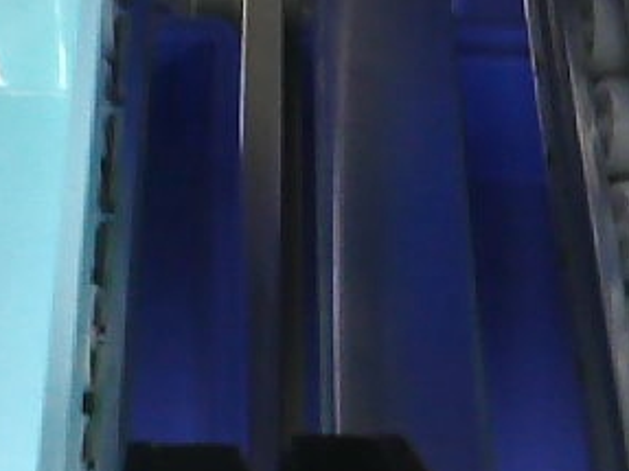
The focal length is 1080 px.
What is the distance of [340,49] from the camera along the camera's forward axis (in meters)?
0.296

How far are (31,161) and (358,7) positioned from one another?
0.317 ft

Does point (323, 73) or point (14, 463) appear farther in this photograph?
point (323, 73)

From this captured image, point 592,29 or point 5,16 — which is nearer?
point 5,16

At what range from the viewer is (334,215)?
0.295 m

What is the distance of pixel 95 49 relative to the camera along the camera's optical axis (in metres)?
0.234

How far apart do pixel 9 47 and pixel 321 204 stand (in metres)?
0.096

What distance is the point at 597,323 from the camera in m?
0.332

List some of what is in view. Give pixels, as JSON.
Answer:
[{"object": "steel rail", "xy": [261, 128]}]

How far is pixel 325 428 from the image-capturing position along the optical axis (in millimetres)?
294

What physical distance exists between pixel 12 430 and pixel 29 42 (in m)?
0.097

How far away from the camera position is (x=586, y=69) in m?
0.362

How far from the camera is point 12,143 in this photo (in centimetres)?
27.9

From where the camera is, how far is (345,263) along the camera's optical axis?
280 mm

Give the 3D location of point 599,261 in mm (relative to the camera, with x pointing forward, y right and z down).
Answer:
(340, 87, 8)

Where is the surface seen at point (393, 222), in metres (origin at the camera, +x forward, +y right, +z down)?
(0.275, 0.020, -0.003)

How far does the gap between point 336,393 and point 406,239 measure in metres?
0.045
